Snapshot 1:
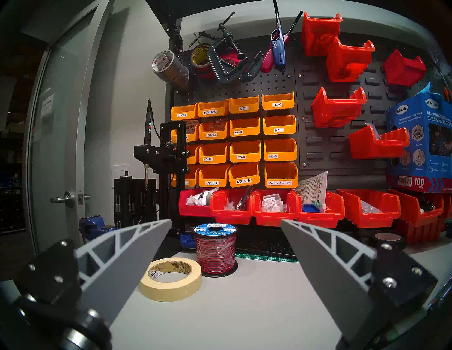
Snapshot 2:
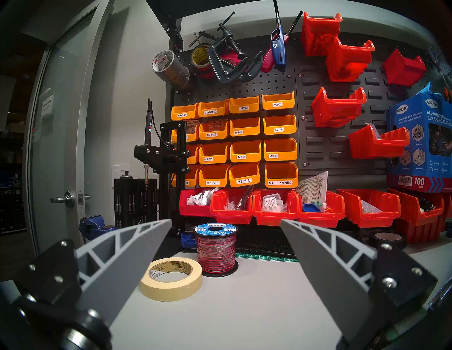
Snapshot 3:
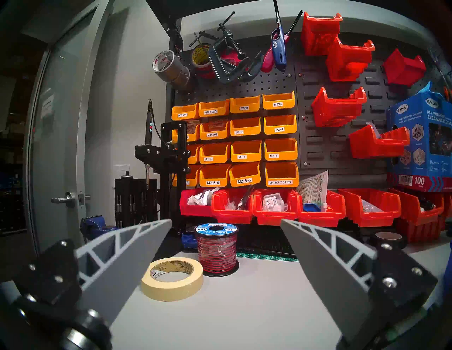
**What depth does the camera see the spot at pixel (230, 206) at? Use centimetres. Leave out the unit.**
45.6

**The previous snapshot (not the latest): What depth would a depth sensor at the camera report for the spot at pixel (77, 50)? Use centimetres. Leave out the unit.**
81.7

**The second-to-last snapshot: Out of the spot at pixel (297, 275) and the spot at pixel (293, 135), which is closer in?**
spot at pixel (297, 275)

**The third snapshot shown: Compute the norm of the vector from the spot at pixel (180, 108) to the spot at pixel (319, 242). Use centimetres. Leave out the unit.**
59.8

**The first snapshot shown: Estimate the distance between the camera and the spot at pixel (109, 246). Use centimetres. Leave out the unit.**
7.3

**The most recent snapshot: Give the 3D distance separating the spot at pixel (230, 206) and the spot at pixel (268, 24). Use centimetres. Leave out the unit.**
81.2

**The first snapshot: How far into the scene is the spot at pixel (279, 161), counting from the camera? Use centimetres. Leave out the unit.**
50.8

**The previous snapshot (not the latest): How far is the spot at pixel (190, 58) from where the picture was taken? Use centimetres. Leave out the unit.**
55.1

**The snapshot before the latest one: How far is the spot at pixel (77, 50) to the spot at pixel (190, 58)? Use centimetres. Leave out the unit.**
94.9

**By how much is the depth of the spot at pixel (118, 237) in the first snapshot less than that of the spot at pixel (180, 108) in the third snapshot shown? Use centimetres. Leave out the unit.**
49.7

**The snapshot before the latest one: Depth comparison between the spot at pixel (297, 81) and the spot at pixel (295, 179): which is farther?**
spot at pixel (297, 81)

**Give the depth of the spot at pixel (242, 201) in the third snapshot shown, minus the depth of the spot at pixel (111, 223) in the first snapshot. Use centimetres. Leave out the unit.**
-43.5

